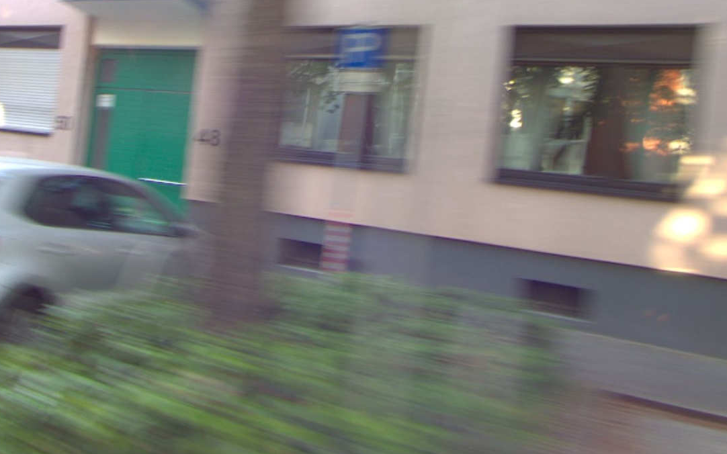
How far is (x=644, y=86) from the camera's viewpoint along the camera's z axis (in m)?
8.71

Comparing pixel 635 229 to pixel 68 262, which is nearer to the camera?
pixel 68 262

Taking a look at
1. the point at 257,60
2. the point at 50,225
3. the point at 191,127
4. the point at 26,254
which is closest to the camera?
the point at 257,60

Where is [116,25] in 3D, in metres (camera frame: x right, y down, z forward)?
(-4.30, -3.39, 10.93)

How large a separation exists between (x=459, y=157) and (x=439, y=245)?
114 cm

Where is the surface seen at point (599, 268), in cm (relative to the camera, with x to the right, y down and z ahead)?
(273, 45, 836)

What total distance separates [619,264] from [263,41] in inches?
251

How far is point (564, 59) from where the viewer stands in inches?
337

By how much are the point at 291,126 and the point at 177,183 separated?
7.89 m

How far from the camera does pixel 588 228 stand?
835cm

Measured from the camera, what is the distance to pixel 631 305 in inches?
324

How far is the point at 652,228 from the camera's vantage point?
8.13 m

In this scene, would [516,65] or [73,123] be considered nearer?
[516,65]

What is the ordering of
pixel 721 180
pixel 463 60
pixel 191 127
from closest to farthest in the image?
pixel 721 180
pixel 463 60
pixel 191 127

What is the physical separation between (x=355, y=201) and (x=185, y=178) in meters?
2.90

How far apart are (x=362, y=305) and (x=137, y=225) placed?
2008 mm

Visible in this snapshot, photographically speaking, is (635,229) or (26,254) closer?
(26,254)

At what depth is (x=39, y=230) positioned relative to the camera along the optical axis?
168 inches

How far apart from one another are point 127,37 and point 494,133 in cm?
637

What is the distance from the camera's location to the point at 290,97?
3.17m

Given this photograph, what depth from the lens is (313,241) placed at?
9552 millimetres

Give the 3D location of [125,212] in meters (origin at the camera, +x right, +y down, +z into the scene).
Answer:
(-1.95, -0.11, 5.21)

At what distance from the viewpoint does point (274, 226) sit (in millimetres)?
3148
